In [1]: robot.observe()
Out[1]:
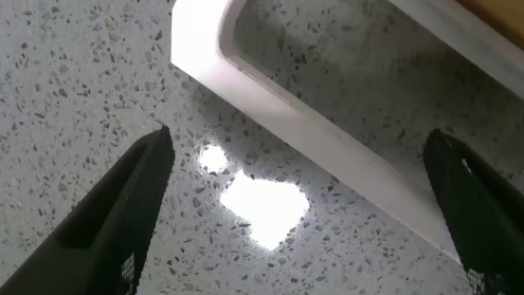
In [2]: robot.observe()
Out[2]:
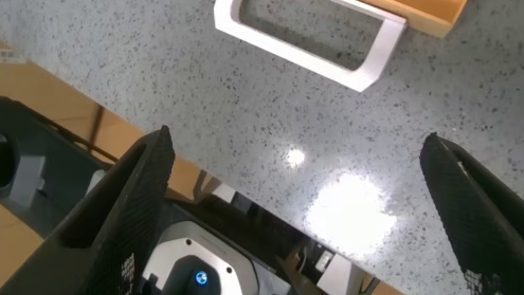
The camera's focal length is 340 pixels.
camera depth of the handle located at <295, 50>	26.9 cm
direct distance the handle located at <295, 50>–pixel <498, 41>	14.8 cm
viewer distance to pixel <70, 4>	39.0 cm
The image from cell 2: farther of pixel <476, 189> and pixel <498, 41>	Pixel <498, 41>
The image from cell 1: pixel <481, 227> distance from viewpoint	8.5 cm
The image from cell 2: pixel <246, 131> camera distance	33.2 cm
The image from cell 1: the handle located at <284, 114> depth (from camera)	11.0 cm
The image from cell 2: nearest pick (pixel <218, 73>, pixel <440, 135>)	Pixel <440, 135>
